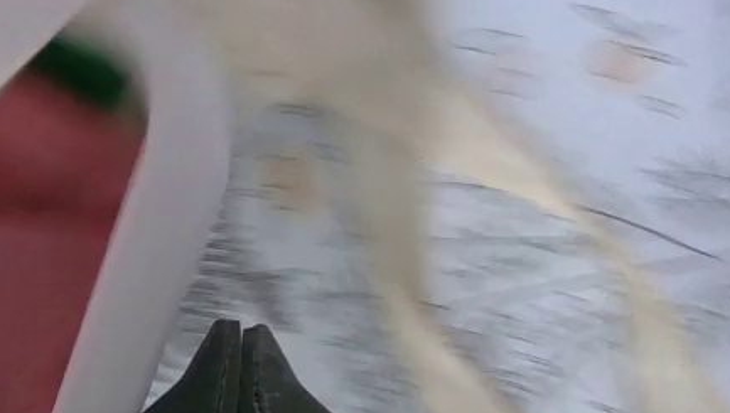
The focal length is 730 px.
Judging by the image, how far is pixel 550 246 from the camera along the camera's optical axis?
7.03 inches

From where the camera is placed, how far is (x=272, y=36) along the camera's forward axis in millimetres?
164

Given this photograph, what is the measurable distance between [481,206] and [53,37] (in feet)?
0.345

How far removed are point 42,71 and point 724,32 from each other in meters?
0.150

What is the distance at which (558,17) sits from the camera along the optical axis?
16.9 centimetres

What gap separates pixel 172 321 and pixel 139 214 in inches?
1.09

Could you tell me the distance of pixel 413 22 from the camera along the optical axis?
166 mm

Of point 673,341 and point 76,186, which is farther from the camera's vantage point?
point 673,341

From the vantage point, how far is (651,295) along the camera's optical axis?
183 millimetres

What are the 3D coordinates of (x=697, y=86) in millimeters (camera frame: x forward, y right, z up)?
(175, 71, 26)

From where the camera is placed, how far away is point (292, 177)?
17.0cm

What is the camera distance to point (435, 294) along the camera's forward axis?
0.584ft

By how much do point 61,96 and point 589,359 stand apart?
140mm

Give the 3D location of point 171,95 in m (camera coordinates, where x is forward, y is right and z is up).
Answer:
(0.163, -0.044, 0.025)

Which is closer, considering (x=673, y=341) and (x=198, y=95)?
(x=198, y=95)

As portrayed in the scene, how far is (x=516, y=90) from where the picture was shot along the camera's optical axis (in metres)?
0.171

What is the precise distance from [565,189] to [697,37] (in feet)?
0.136

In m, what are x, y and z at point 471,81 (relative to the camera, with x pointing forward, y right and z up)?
(0.170, 0.023, 0.027)

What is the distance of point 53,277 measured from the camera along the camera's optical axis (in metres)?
0.167

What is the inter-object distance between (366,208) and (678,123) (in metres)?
0.071
